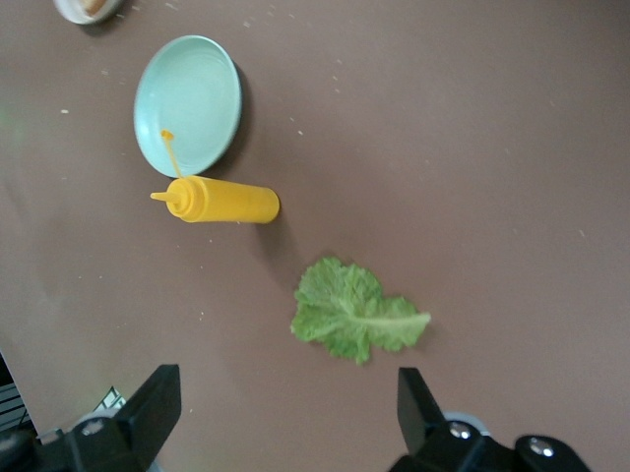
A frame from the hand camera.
length of the lettuce leaf located at (x=345, y=314) - 15.1 cm.
estimated width of the lettuce leaf located at (x=345, y=314) - 10.6 cm.
the yellow mustard bottle located at (x=195, y=199) real width - 4.3 cm.
which farther the yellow mustard bottle located at (x=195, y=199) or the mint green plate located at (x=189, y=88) - The mint green plate.
